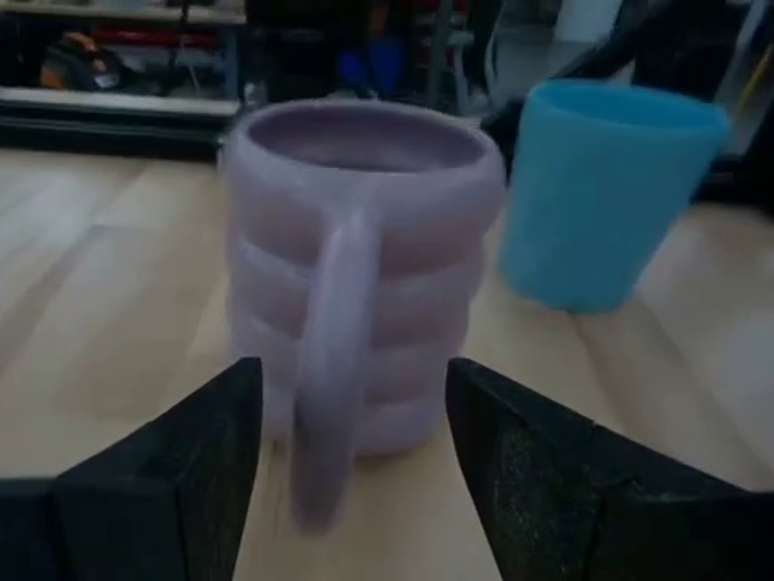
Suppose you skip the lilac mug at <365, 179> except when it is farther from the camera than the blue mug at <620, 144>. Do you skip the lilac mug at <365, 179>?
yes

If someone said the lilac mug at <365, 179> is farther from the camera than the blue mug at <620, 144>, would they be right or wrong?
wrong

If I drag the lilac mug at <365, 179> straight away from the blue mug at <620, 144>, which way does it move in the image, left or right?
left

Which has fewer pixel columns between it and the image's right edge: the lilac mug at <365, 179> or the blue mug at <620, 144>?
the blue mug

